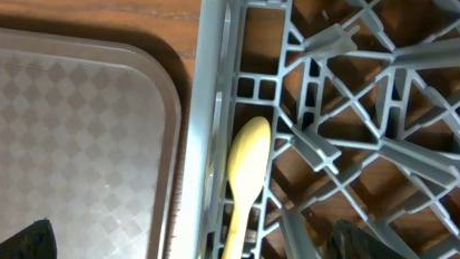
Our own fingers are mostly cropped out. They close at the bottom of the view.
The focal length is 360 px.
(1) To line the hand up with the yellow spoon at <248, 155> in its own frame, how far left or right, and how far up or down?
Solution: Right by 0.036 m, then down by 0.038 m.
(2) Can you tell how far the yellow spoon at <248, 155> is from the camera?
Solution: ~0.215 m.
